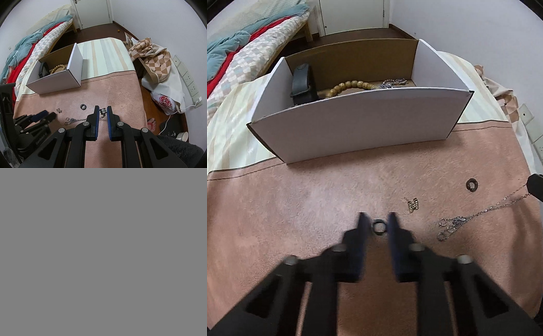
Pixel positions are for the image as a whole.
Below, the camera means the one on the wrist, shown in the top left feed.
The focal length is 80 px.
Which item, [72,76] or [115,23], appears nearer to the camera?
[72,76]

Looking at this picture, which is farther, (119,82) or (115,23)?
(115,23)

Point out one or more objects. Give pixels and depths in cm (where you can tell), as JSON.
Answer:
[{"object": "thin silver chain necklace", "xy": [77, 119]}, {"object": "chunky silver pendant", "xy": [103, 111], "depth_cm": 12.2}]

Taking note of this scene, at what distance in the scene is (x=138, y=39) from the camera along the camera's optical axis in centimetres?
92.1

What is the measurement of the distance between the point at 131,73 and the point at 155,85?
1.424 feet

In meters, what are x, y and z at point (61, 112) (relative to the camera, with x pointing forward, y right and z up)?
(0.178, -0.106, -0.063)

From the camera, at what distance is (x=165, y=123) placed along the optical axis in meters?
0.436

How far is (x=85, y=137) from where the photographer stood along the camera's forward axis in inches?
2.37

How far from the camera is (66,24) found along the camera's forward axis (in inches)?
37.75

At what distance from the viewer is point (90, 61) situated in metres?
0.250

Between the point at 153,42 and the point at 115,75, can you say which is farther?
the point at 153,42

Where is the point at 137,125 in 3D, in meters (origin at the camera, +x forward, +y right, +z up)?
(0.139, 0.070, -0.077)

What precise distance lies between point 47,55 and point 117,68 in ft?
0.807

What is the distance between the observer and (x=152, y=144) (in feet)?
0.145

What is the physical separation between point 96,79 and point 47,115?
15.6cm

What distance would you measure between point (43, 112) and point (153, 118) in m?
0.645

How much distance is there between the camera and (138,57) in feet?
1.585

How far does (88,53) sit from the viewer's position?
0.274 metres
